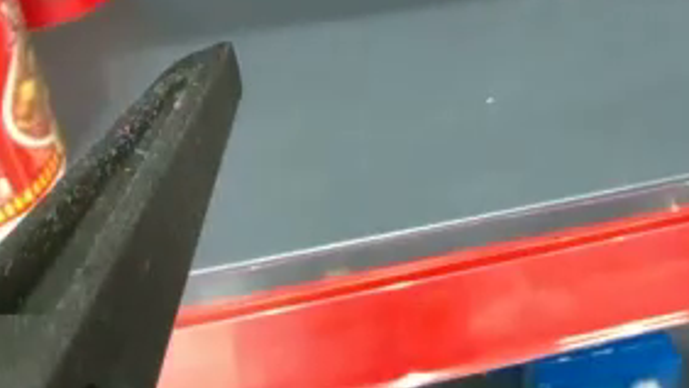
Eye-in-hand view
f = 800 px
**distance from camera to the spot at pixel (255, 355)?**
~24.0 centimeters

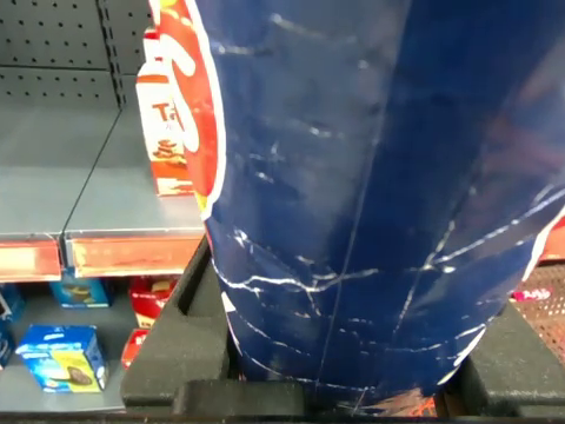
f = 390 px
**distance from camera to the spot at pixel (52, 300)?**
~76.9 centimeters

